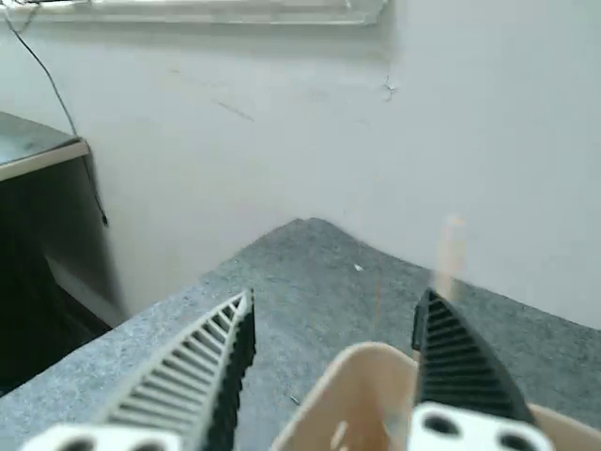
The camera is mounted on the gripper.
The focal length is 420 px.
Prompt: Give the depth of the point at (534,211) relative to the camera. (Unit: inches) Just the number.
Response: 14.9

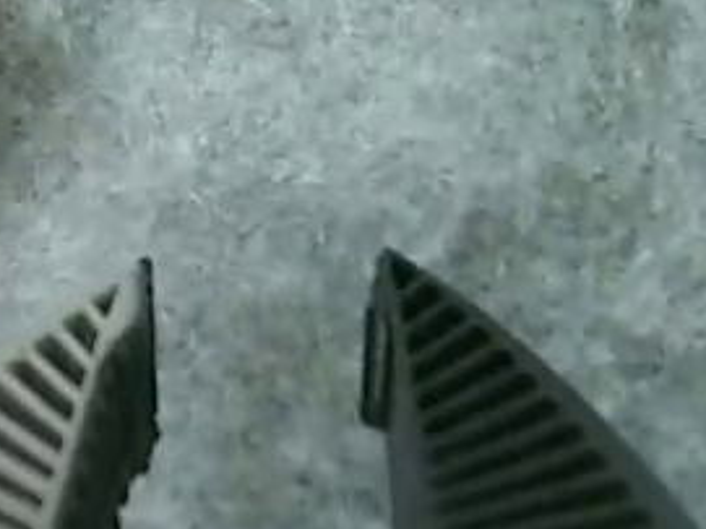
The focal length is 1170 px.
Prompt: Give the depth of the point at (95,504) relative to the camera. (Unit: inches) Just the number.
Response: 4.1

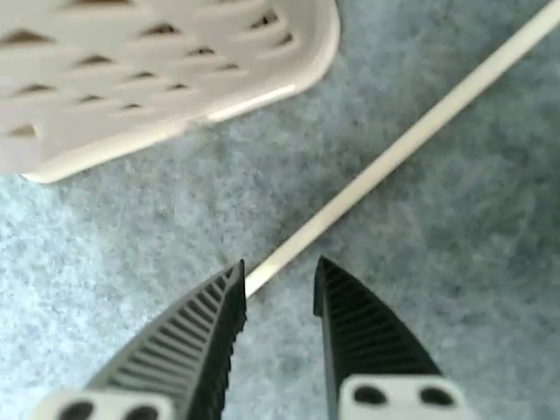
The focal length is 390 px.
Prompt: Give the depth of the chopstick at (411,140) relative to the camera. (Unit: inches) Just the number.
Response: 4.9

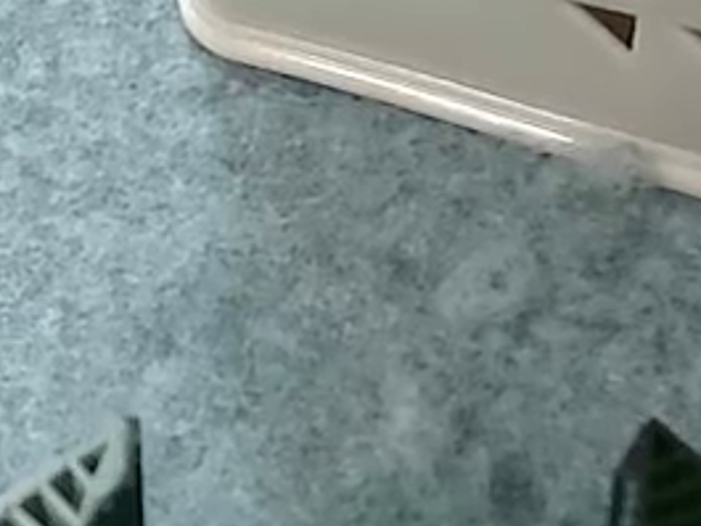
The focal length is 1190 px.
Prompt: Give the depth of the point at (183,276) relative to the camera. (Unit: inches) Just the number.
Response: 7.8

